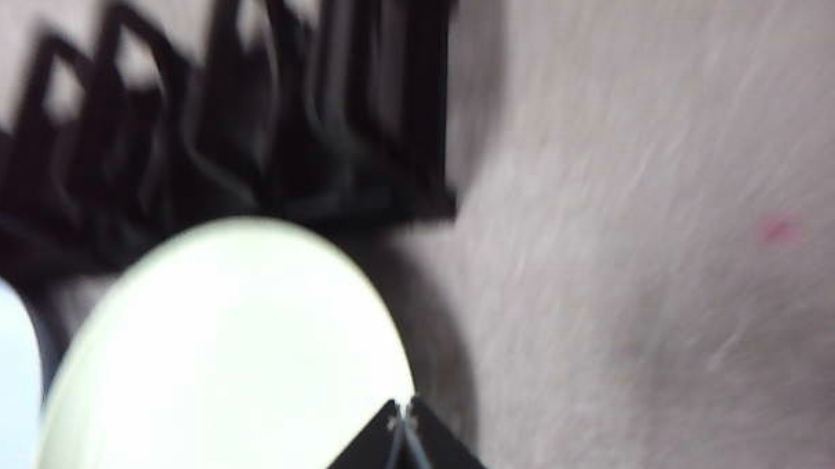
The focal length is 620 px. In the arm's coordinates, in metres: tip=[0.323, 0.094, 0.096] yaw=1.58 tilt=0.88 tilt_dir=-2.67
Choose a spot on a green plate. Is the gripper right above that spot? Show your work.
Green plate: pixel (214, 380)
Spot straight below the gripper: (530, 465)
Offset right in the picture ≈ -0.142 m
Offset up in the picture ≈ 0.044 m
Picture right, in the arm's axes = (cos(yaw), sin(yaw)) = (cos(1.58), sin(1.58)) = (-0.009, 1.000)
Picture up, in the arm's axes = (-sin(yaw), cos(yaw)) = (-1.000, -0.009)
Move = offset right × picture right + offset up × picture up = -0.142 × (-0.009, 1.000) + 0.044 × (-1.000, -0.009) = (-0.043, -0.142) m
Goal = tip + move = (0.323, 0.094) + (-0.043, -0.142) = (0.280, -0.048) m
Distance to move = √((-0.043)² + (-0.142)²) = 0.148 m
Lined up (within 0.02 m)? 0.148 ≥ 0.02, so no
